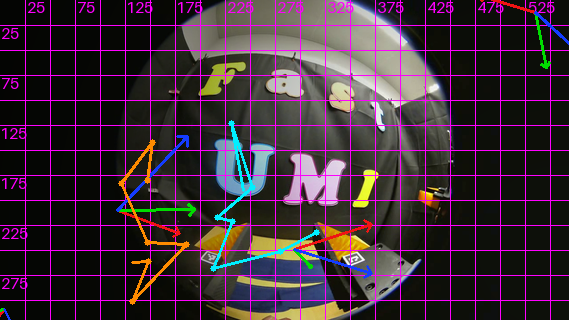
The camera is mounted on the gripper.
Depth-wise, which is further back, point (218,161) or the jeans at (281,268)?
Point (218,161), I'd say.
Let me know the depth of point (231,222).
Looks like 758 millimeters.
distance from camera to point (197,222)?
Its depth is about 743 millimeters.
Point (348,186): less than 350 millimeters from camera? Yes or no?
No.
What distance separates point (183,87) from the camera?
Its depth is about 755 millimeters.
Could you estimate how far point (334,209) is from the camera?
Around 773 millimeters.
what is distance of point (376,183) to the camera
It's about 812 millimeters away.
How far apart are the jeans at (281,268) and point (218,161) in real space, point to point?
~718 millimeters
